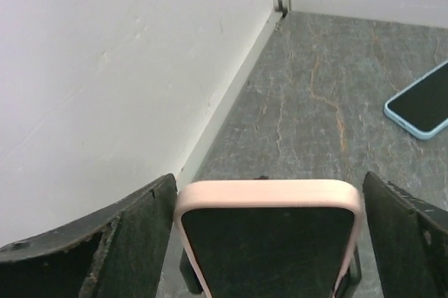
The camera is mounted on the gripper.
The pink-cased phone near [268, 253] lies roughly 0.032 metres from the fingertips.
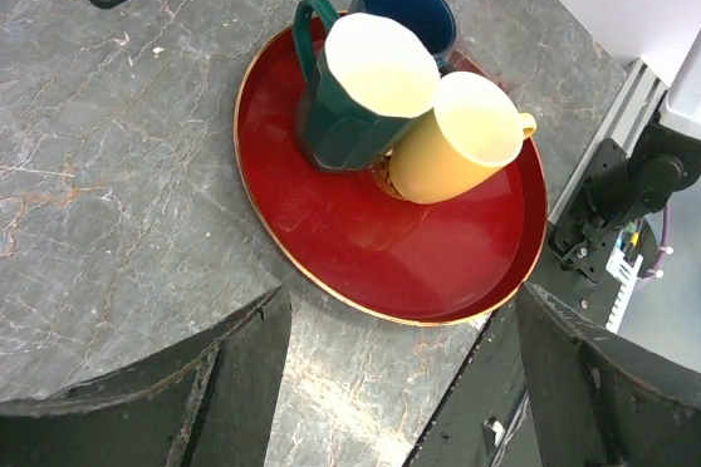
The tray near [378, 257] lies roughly 0.258 metres from the fingertips.
